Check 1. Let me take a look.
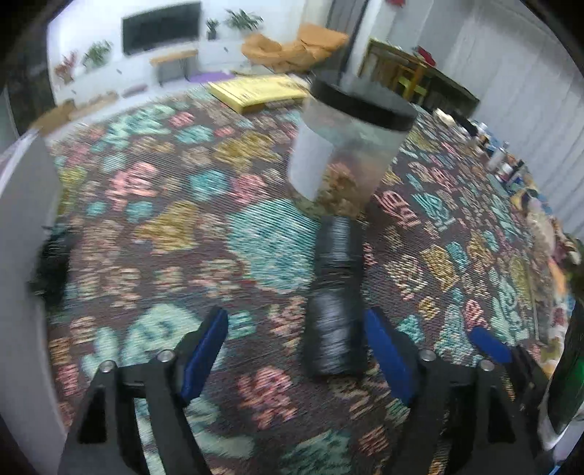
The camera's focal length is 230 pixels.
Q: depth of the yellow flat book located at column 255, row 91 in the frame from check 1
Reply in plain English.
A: Roughly 31.9 cm from the viewpoint.
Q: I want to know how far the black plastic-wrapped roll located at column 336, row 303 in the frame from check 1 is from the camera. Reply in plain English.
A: 13.6 cm.
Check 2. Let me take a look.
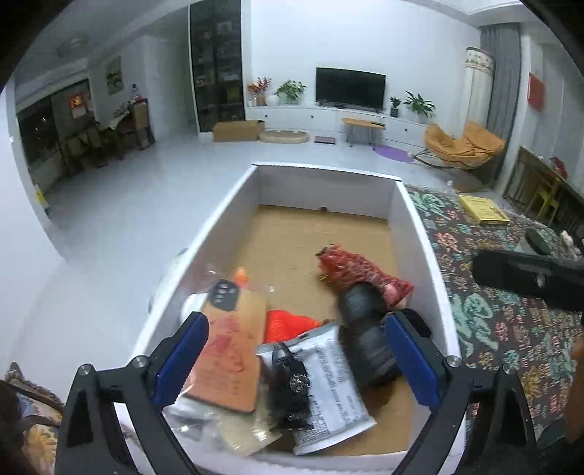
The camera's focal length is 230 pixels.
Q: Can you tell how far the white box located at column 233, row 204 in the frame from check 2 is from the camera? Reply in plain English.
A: About 38.8 cm from the camera.
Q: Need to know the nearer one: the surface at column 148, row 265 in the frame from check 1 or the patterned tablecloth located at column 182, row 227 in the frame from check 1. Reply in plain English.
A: Should be the surface at column 148, row 265 in the frame from check 1.
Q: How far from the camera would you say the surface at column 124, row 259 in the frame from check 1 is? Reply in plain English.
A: I'd say 15.4 cm.
